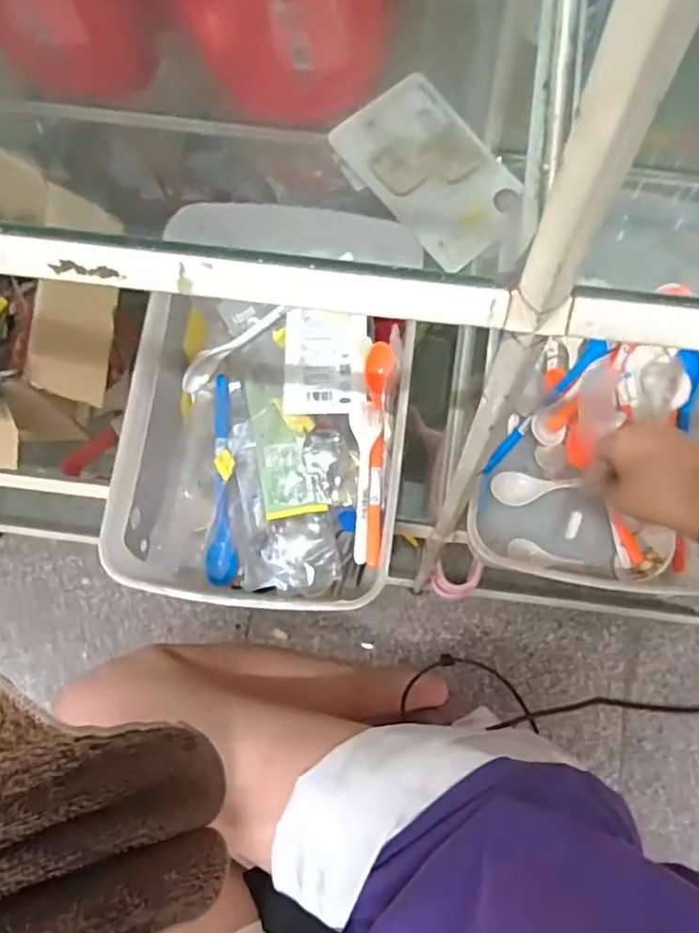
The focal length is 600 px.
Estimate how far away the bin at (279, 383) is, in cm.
49.9
